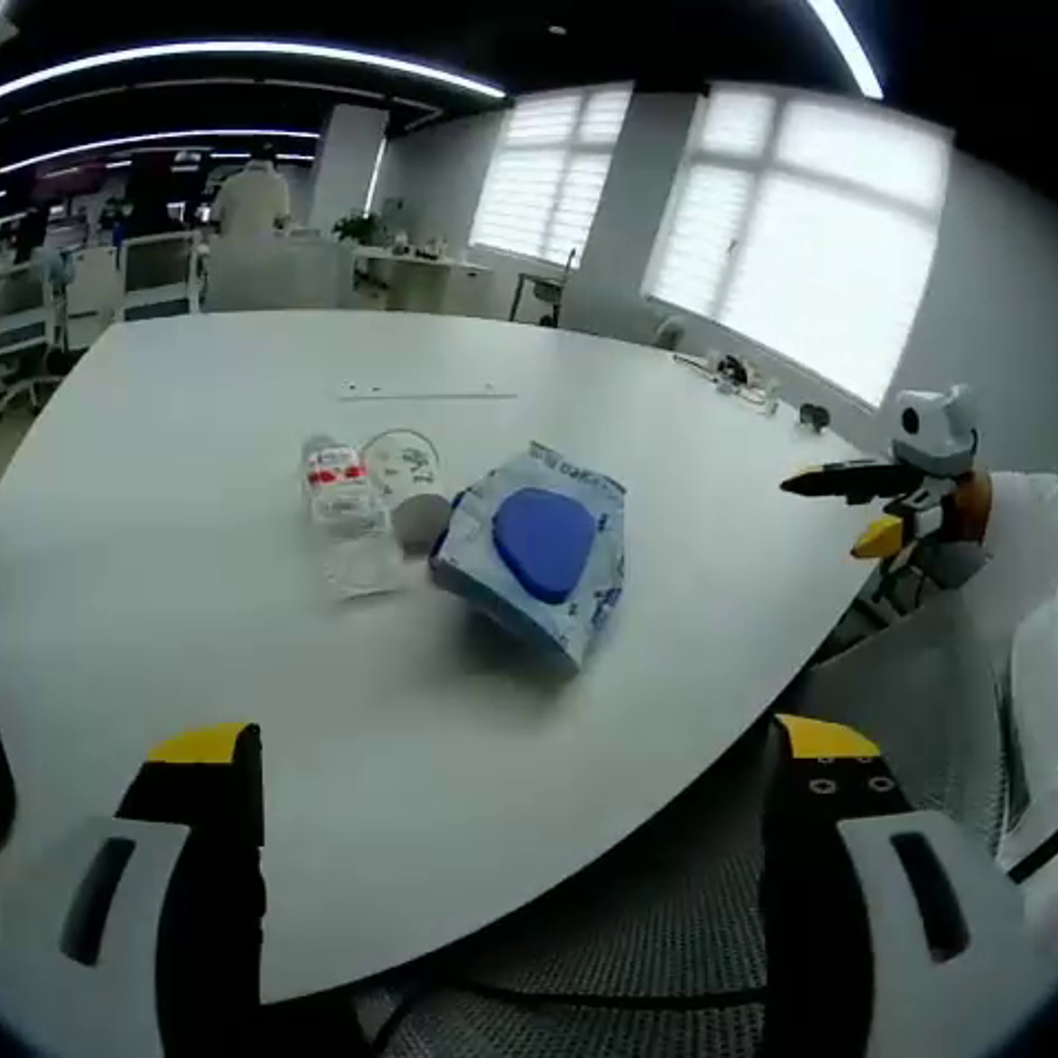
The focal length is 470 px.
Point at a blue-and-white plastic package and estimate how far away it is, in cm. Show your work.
Position in the image: (532, 545)
Edge pixels: (459, 497), (620, 589)
Span in the image = √((620 − 459)² + (589 − 497)²) = 185 px
Physical span ≈ 13.7 cm
Distance from the camera = focal length × physical span / span in the image = 470 × 13.7 / 185 = 34.8 cm
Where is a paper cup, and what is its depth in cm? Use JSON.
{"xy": [400, 457], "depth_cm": 36.2}
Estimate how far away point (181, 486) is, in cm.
34.9
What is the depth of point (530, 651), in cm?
31.1
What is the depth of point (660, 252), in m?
2.609
